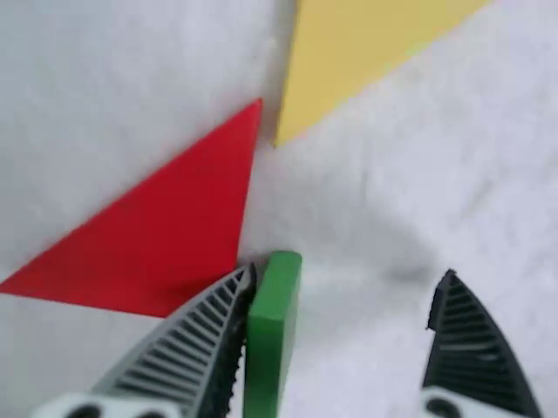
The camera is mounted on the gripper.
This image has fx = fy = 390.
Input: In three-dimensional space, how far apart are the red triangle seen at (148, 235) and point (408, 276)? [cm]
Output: The estimated distance from point (408, 276) to the red triangle seen at (148, 235) is 7.6 cm.
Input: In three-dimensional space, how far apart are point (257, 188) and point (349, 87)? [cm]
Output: The estimated distance from point (349, 87) to point (257, 188) is 3.6 cm.
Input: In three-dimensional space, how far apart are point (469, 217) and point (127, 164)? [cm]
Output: The estimated distance from point (127, 164) to point (469, 217) is 9.6 cm.
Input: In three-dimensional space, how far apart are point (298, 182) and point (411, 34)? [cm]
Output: The estimated distance from point (411, 34) to point (298, 182) is 4.5 cm.
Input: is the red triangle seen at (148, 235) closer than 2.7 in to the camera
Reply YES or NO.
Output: NO.
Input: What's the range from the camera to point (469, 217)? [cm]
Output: Point (469, 217) lies at roughly 11.2 cm from the camera.
